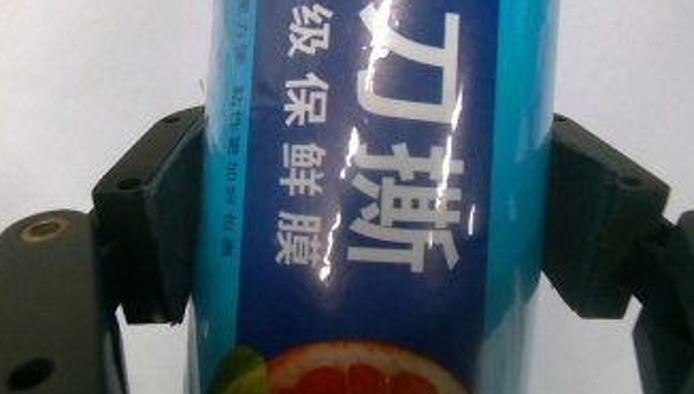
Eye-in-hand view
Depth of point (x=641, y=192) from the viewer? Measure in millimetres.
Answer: ~69 mm
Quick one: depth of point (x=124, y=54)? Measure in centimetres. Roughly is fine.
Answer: ~21 cm
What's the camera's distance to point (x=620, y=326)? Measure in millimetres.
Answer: ~218 mm
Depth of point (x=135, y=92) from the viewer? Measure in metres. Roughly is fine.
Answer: ~0.21 m
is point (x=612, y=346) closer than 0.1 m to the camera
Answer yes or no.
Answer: no
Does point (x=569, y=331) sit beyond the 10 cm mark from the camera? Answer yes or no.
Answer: yes
